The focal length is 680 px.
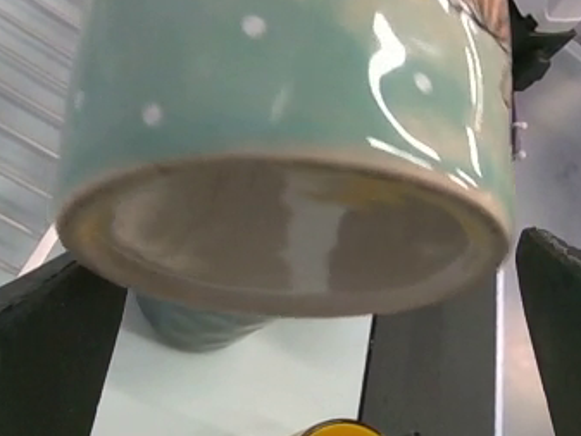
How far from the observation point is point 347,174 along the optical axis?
8.7 cm

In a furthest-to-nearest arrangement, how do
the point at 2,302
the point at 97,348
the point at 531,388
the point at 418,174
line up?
the point at 531,388, the point at 97,348, the point at 2,302, the point at 418,174

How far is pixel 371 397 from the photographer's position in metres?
0.472

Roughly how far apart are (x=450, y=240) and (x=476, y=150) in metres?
0.021

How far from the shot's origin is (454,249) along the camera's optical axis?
110mm

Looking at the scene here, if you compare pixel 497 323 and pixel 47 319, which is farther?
pixel 497 323

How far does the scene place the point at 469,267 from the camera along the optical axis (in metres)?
0.115

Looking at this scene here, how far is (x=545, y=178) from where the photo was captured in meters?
0.719

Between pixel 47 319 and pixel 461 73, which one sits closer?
pixel 461 73

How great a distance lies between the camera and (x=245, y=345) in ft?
1.446

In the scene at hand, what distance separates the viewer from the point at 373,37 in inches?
3.48

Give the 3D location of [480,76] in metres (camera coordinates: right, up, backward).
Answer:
(0.028, 0.021, -0.096)

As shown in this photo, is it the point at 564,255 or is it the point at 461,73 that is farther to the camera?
the point at 564,255

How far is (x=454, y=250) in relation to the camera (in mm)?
111

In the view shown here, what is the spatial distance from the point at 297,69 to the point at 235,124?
11 mm

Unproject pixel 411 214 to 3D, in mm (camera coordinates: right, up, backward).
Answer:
(19, 1, -107)

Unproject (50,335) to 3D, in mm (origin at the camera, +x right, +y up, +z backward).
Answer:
(-41, -20, -120)

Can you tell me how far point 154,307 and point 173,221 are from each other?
11.86 inches

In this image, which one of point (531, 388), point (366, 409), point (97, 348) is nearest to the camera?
point (97, 348)

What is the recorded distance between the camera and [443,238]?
10.9cm

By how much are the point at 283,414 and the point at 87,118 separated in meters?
0.366

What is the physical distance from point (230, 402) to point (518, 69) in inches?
14.66
